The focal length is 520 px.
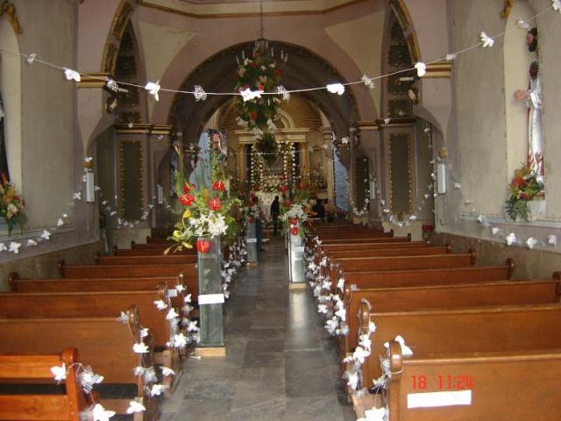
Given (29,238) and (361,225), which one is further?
(361,225)

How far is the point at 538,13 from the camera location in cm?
416

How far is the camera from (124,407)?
325 cm

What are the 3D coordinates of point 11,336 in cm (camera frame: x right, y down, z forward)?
(-163, 76, 315)

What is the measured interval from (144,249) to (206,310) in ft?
9.13

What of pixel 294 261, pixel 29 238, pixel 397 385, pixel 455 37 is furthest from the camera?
pixel 294 261

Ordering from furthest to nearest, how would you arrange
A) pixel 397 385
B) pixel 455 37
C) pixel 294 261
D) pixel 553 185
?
pixel 294 261, pixel 455 37, pixel 553 185, pixel 397 385

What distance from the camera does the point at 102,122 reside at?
6.49 metres

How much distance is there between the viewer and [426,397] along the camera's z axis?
2084mm

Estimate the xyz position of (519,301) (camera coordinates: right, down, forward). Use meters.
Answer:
(1.68, 0.64, 3.64)

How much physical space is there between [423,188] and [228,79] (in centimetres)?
628

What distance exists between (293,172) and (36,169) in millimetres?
16791

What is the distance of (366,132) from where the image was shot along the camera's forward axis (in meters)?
10.7

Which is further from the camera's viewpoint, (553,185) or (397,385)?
(553,185)

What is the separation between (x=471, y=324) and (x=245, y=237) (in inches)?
355

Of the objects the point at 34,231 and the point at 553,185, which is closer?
the point at 553,185

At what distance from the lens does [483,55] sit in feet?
18.2

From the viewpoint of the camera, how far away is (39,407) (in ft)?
6.86

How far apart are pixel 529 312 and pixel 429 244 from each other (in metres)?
3.43

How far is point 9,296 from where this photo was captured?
376 cm

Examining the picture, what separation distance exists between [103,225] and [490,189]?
6.79 metres

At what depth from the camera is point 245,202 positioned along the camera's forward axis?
1125cm

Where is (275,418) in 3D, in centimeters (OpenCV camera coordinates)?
(-3, 133, 332)
